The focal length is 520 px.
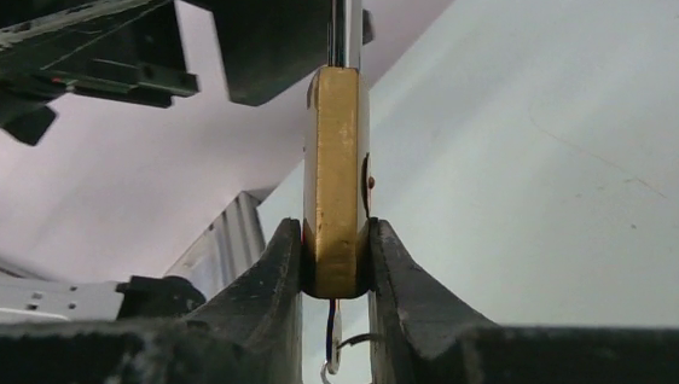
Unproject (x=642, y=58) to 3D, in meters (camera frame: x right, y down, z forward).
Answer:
(0.232, -0.103, 0.391)

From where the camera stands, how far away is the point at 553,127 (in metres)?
0.42

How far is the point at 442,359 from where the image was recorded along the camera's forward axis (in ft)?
0.14

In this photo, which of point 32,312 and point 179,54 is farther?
point 32,312

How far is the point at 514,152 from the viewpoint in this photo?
1.424 feet

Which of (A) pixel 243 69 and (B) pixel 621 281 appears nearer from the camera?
(A) pixel 243 69

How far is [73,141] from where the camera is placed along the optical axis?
66.8cm

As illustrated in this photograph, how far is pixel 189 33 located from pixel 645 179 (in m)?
0.52

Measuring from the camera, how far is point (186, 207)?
760 millimetres

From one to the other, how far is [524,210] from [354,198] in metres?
0.32

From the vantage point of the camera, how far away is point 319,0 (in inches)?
8.40

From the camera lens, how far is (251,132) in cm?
72.6

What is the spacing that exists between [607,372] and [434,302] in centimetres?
5.4

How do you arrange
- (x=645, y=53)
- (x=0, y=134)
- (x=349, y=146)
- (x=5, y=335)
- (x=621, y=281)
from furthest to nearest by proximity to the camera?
1. (x=0, y=134)
2. (x=645, y=53)
3. (x=621, y=281)
4. (x=349, y=146)
5. (x=5, y=335)

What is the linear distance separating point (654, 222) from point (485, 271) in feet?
0.39

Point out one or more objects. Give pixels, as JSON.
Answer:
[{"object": "silver steel shackle", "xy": [346, 11]}, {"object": "thin wire ring", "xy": [347, 367]}]

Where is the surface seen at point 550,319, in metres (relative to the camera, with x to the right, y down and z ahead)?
(0.136, 0.082, 0.338)

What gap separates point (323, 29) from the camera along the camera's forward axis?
0.702ft
